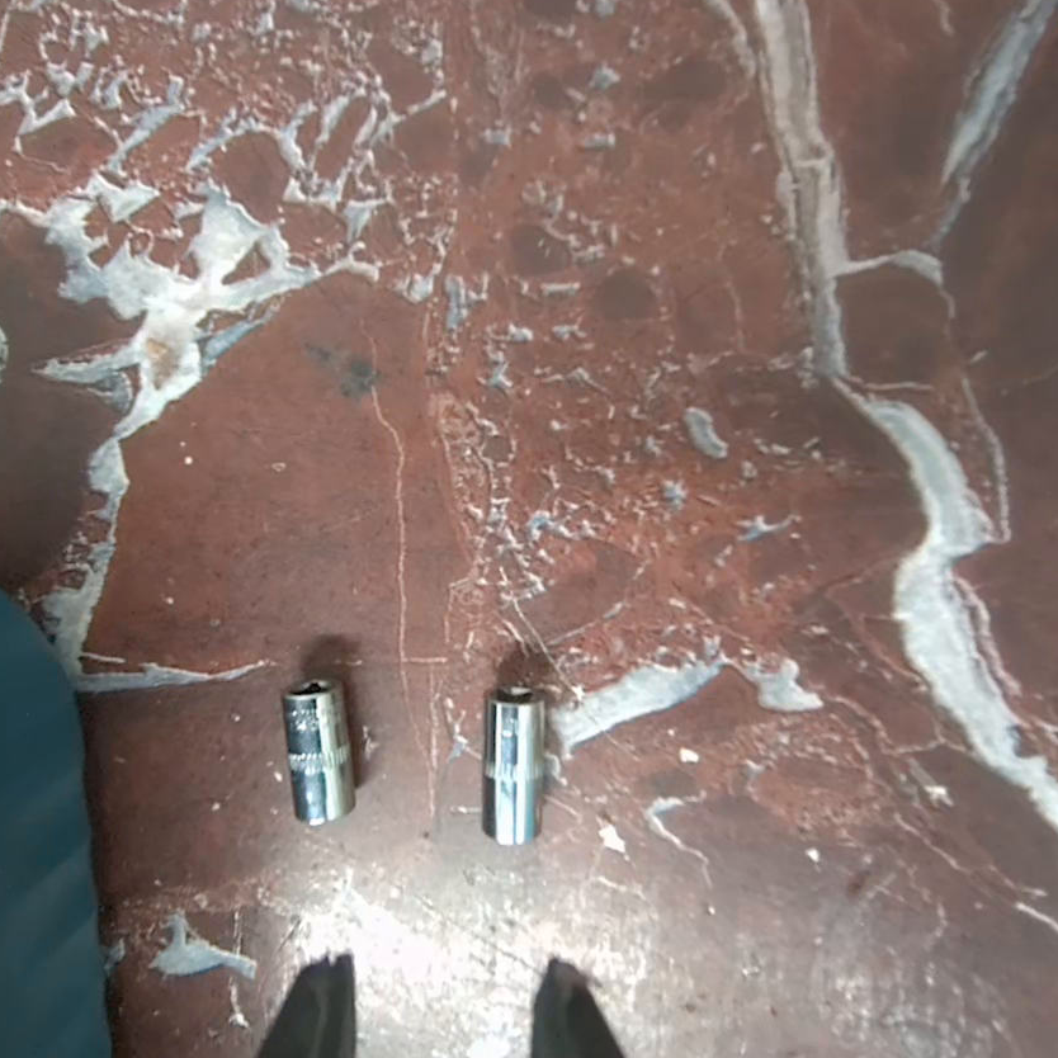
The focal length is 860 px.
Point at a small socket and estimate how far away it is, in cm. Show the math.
Position in the image: (313, 707)
Edges: (310, 680), (326, 822)
Size in the image = sqrt((326 - 310)**2 + (822 - 680)**2) = 143 px
Physical size ~ 2.7 cm
Depth = focal length * physical size / size in the image = 860 * 2.7 / 143 = 16.2 cm
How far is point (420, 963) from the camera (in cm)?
18.3
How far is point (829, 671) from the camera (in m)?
0.158
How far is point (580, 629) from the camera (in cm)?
16.7
